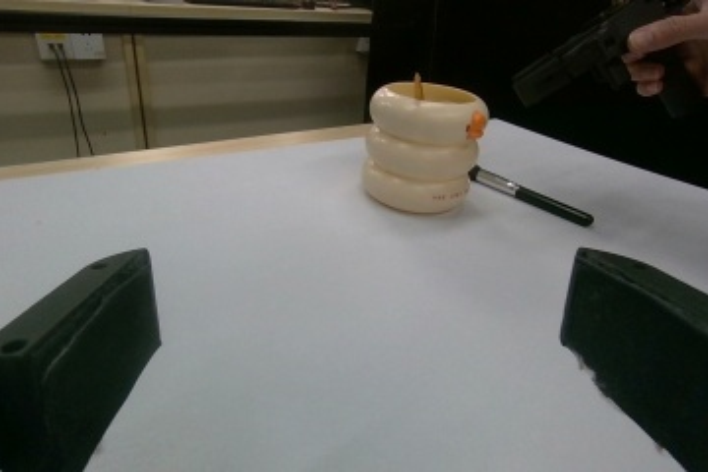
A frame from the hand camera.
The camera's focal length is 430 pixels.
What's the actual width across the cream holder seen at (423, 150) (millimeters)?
It measures about 97 millimeters.
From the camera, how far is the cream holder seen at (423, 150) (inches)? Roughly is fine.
Somewhere near 14 inches.
